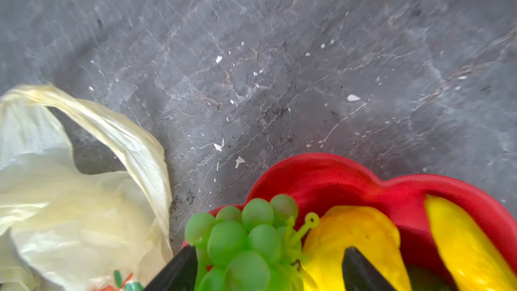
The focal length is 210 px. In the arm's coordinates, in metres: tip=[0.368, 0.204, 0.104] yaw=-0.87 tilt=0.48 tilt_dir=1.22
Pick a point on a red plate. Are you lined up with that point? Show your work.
Red plate: pixel (325, 181)
Spot straight below the gripper: (291, 201)
Offset right in the image ≈ 0.025 m
Offset up in the image ≈ 0.018 m
Image right, in the arm's axes = (cos(yaw), sin(yaw)) = (cos(-0.87), sin(-0.87)) = (0.645, -0.764)
Image up, in the arm's axes = (-sin(yaw), cos(yaw)) = (0.764, 0.645)
Move = offset right × image right + offset up × image up = 0.025 × (0.645, -0.764) + 0.018 × (0.764, 0.645) = (0.030, -0.007) m
Target = tip + move = (0.368, 0.204) + (0.030, -0.007) = (0.398, 0.197) m
Length of the move = √(0.030² + (-0.007)²) = 0.031 m
Lined up (within 0.02 m)? 0.031 ≥ 0.02, so no
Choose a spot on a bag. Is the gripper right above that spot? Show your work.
Bag: pixel (74, 226)
Spot straight below the gripper: (291, 201)
Offset right in the image ≈ -0.160 m
Offset up in the image ≈ -0.016 m
Image right, in the arm's axes = (cos(yaw), sin(yaw)) = (cos(-0.87), sin(-0.87)) = (0.645, -0.764)
Image up, in the arm's axes = (-sin(yaw), cos(yaw)) = (0.764, 0.645)
Move = offset right × image right + offset up × image up = -0.160 × (0.645, -0.764) + (-0.016) × (0.764, 0.645) = (-0.115, 0.112) m
Target = tip + move = (0.368, 0.204) + (-0.115, 0.112) = (0.253, 0.316) m
Length of the move = √((-0.115)² + 0.112²) = 0.161 m
Lined up (within 0.02 m)? 0.161 ≥ 0.02, so no
